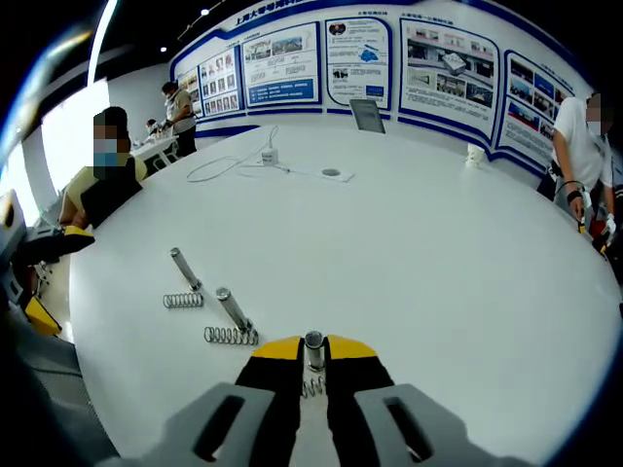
1. How far away does point column 386, row 220 sit from the point where this was shot?
[a] 302mm
[b] 1178mm
[c] 596mm
[a] 302mm
2. How far from the camera would you say point column 307, row 137 is?
[a] 736mm
[b] 1345mm
[a] 736mm
3. Point column 478, row 340 vs point column 165, row 135, which is nearer the lens?
[a] point column 478, row 340
[b] point column 165, row 135
[a] point column 478, row 340
4. nearer the camera? point column 331, row 359 or point column 309, row 238
[a] point column 309, row 238
[b] point column 331, row 359
[b] point column 331, row 359
5. Work out how far point column 449, row 157 is from the camera's viewpoint.
[a] 1139mm
[b] 631mm
[b] 631mm
6. Q: distance between point column 307, row 137 and point column 449, row 157?
[a] 1069mm
[b] 1992mm
[c] 574mm
[c] 574mm
7. Next, the distance between point column 309, row 238 and point column 478, row 340.
[a] 244mm
[b] 501mm
[a] 244mm
